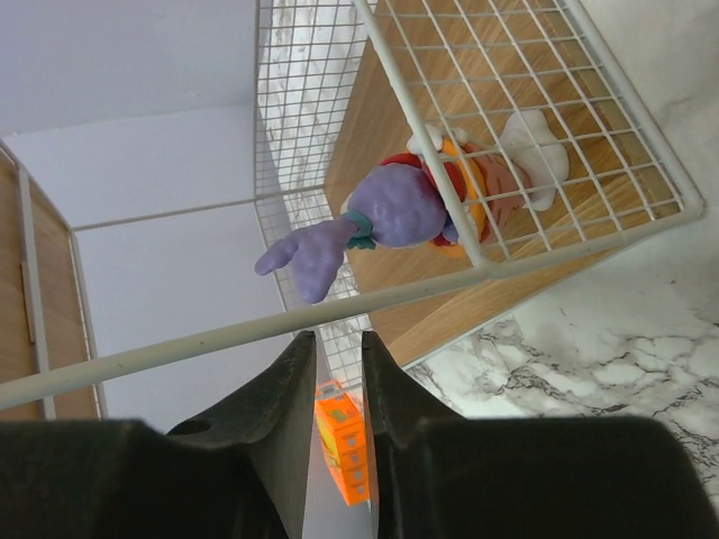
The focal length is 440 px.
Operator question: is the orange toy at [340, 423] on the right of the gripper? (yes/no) No
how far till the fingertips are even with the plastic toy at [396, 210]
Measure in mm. Roughly 27 millimeters
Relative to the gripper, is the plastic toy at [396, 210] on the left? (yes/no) No
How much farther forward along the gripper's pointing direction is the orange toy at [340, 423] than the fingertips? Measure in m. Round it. Roughly 0.13 meters
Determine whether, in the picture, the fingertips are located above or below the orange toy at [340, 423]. Above
